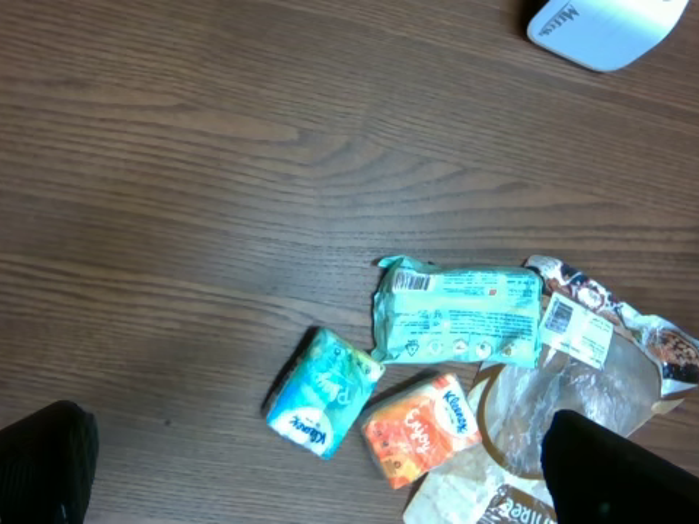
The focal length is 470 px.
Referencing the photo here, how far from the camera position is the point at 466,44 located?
376 millimetres

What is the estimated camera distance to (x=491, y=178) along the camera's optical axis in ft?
1.236

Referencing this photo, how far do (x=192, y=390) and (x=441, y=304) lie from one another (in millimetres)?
182

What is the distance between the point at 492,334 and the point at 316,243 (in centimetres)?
14.0

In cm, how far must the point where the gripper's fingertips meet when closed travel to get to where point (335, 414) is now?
22.8

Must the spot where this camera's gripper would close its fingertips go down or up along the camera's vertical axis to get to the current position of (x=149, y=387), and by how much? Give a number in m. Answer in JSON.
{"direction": "down", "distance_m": 0.051}

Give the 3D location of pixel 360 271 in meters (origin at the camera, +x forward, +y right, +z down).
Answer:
(0.348, 0.007, 0.007)

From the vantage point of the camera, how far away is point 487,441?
348mm

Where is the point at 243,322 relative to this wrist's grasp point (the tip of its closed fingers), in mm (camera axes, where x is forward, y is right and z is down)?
(232, -66, 8)

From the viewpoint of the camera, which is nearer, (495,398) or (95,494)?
(95,494)

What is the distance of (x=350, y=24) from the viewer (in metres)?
0.353

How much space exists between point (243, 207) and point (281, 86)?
3.63 inches

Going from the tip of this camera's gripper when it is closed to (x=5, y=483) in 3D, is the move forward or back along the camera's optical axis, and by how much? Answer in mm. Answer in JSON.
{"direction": "back", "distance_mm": 27}

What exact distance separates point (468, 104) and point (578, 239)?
141 mm

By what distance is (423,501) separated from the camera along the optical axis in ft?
1.133

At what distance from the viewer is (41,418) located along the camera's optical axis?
79 mm

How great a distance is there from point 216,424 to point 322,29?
294mm

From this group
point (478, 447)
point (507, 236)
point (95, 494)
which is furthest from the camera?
point (507, 236)

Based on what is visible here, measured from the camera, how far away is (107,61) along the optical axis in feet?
1.015

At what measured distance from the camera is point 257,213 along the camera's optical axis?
0.331 m

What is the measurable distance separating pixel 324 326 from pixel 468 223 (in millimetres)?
137

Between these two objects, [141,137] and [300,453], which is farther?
[300,453]

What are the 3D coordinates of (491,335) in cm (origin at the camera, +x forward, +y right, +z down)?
(34.0, 9.9, 5.2)

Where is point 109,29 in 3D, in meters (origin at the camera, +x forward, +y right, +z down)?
(0.311, -0.164, -0.159)

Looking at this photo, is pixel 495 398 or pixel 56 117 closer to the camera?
pixel 56 117

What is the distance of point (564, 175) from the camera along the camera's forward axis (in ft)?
1.289

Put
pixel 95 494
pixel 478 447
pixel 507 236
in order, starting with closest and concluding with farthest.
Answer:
pixel 95 494 < pixel 478 447 < pixel 507 236
